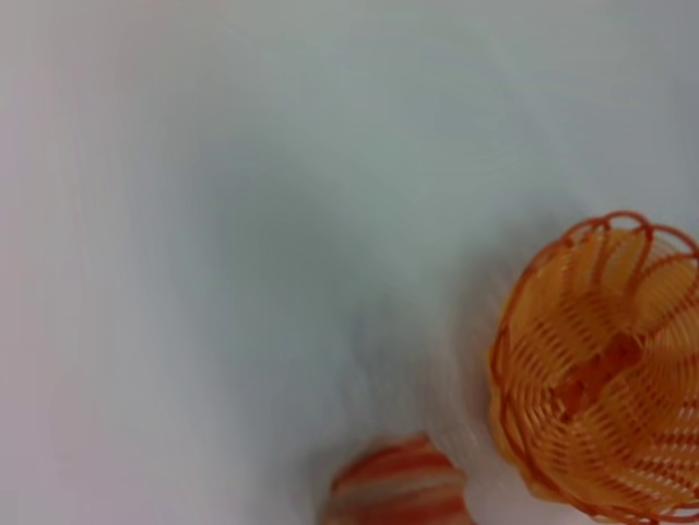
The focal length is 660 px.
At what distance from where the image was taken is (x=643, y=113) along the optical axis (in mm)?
489

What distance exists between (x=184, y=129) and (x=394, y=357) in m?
0.143

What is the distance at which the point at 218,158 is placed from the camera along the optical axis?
1.021 ft

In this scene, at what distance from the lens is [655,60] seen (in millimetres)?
533

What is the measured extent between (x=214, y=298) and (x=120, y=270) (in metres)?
0.039

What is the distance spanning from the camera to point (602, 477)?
31.5cm

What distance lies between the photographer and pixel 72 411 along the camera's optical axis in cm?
23.6

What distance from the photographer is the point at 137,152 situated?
294 mm

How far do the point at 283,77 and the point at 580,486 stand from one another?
0.248 metres

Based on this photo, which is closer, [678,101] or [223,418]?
[223,418]

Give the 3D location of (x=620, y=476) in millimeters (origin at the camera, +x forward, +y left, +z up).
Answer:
(318, -132, -100)

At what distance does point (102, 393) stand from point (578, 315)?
241mm

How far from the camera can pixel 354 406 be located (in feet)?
0.929

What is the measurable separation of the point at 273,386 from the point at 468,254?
13.5cm

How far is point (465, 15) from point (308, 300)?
25.7 centimetres

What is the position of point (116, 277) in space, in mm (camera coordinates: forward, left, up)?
(264, 89, -5)

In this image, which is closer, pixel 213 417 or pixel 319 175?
pixel 213 417

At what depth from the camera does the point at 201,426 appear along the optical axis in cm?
25.2

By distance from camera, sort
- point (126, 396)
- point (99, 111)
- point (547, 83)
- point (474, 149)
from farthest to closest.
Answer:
point (547, 83) > point (474, 149) > point (99, 111) > point (126, 396)

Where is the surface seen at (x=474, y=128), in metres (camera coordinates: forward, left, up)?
(0.400, -0.079, 0.082)

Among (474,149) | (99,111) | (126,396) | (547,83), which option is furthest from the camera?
(547,83)

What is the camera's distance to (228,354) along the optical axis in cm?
27.0

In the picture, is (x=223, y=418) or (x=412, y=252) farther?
(x=412, y=252)
